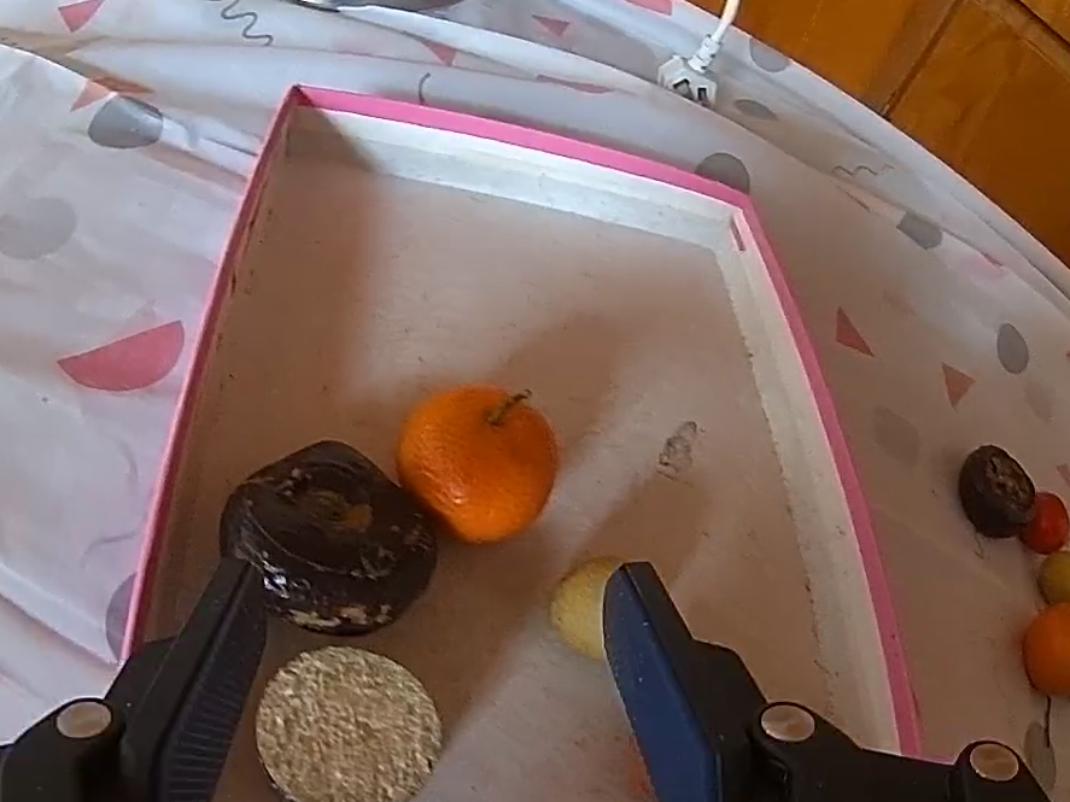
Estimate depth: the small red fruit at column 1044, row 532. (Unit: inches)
About 9.8 in.

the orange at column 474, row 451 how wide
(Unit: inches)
My estimate is 1.5 in.

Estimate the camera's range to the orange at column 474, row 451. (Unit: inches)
Looks like 6.5 in.

